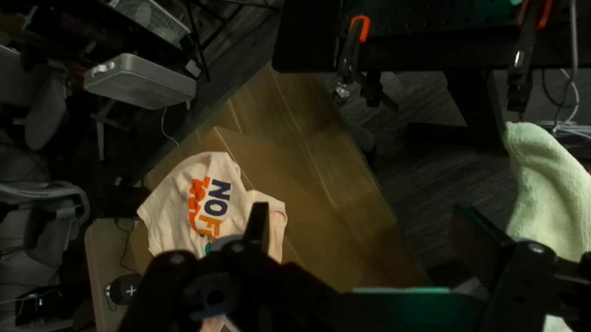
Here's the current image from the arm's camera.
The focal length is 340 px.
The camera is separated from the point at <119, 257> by 1.278m.
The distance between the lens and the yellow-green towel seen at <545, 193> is 0.273m.
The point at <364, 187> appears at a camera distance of 0.763m.
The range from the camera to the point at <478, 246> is 0.136m.
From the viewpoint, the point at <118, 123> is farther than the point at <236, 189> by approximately 2.338m.
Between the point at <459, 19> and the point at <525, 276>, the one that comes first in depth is the point at <525, 276>.
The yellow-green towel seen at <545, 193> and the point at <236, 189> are 0.409m apart.
